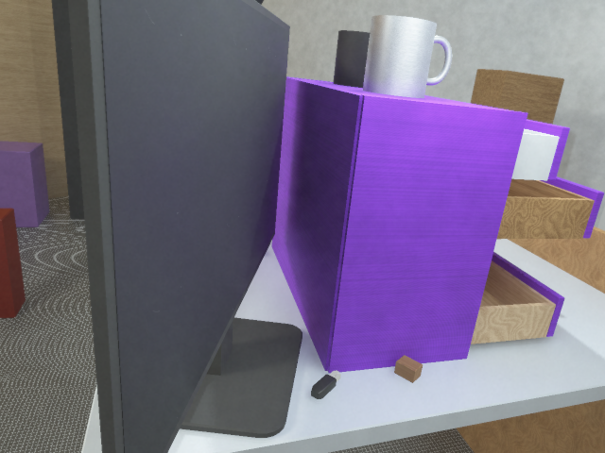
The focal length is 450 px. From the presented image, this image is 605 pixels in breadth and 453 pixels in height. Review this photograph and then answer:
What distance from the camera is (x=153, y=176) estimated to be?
270mm

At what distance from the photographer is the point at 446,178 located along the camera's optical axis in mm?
533

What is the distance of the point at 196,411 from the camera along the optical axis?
0.503 metres

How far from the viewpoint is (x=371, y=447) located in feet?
4.370

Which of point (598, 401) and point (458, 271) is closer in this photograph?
point (458, 271)

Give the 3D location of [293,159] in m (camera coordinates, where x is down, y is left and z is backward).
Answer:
(-0.118, 0.015, -0.790)

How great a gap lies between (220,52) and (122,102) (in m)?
0.168

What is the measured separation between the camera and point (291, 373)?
1.889ft

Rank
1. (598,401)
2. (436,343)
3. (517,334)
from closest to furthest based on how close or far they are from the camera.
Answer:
(436,343) → (517,334) → (598,401)

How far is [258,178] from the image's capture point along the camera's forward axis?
602 millimetres

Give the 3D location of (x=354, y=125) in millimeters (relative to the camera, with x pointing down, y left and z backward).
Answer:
(-112, -59, -494)

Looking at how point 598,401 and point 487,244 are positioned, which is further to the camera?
point 598,401

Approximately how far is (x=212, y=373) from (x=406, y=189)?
330 mm

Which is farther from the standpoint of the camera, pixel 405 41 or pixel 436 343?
pixel 436 343

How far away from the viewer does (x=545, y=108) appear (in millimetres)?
1934

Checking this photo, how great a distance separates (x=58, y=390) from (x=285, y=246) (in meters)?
1.091

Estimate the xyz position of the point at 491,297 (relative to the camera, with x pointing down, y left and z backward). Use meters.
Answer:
(0.134, -0.355, -0.813)

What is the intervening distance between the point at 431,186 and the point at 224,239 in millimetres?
254

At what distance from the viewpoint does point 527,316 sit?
2.212 ft

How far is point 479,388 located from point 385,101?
40.0cm

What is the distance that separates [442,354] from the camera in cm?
63.3

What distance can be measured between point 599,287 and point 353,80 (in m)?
0.692

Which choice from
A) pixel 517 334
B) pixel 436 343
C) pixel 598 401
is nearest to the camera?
pixel 436 343
